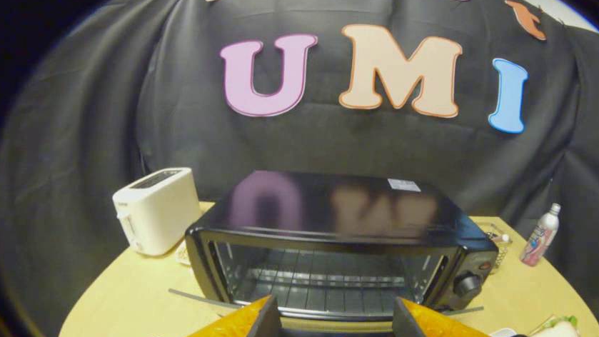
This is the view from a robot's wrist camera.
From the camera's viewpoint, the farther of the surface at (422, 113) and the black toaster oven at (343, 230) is the surface at (422, 113).
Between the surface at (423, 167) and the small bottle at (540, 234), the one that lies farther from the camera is the surface at (423, 167).
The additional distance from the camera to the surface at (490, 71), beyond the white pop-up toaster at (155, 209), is 10 centimetres.
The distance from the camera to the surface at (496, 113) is 54 centimetres.
